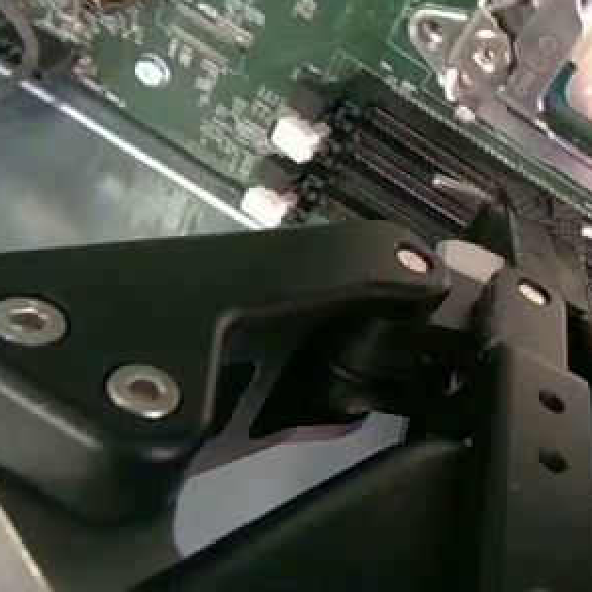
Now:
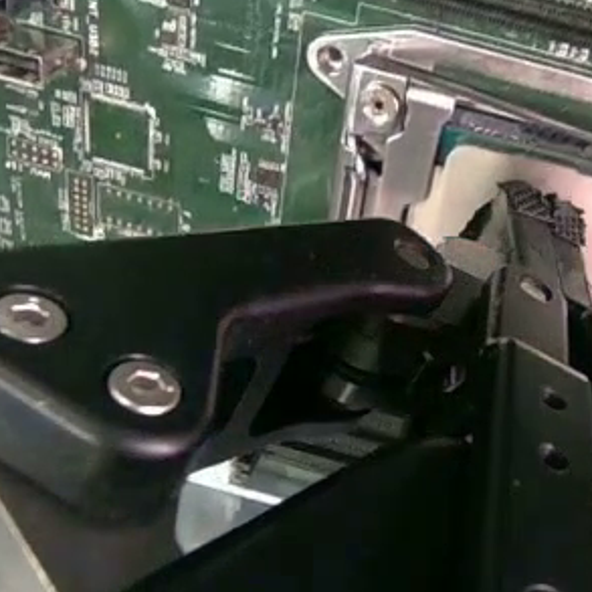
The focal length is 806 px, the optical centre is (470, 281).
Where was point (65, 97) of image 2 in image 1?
out of view
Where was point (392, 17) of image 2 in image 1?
out of view
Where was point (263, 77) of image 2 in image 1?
out of view
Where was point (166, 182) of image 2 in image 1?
out of view
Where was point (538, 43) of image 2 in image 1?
out of view
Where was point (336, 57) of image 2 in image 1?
out of view
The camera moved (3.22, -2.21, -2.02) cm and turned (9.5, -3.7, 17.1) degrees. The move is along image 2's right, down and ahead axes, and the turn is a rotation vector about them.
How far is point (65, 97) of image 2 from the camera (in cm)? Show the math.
In image 1: out of view, so can't triangulate
Depth by eye: about 17.4 cm
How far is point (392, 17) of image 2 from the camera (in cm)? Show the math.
In image 1: out of view, so can't triangulate
Depth by eye: about 15.4 cm
